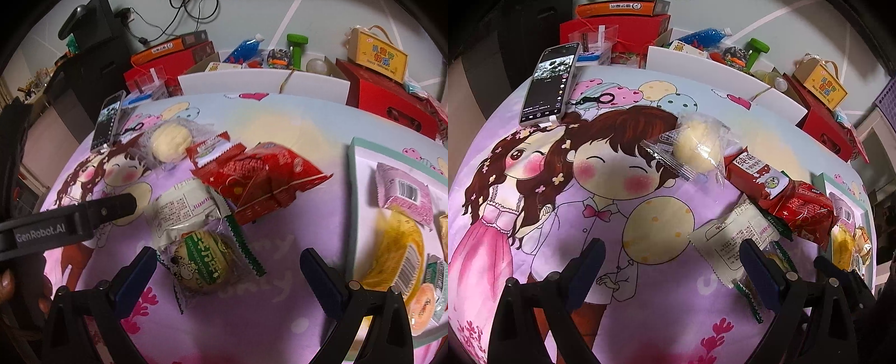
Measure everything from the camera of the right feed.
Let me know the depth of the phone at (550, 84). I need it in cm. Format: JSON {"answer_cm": 17}
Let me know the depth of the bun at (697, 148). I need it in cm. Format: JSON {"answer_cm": 16}
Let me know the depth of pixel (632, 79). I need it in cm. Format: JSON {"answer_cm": 24}
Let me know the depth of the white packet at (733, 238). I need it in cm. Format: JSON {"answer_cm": 14}
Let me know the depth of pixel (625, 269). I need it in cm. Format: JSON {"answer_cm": 13}
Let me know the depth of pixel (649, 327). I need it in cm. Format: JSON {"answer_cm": 11}
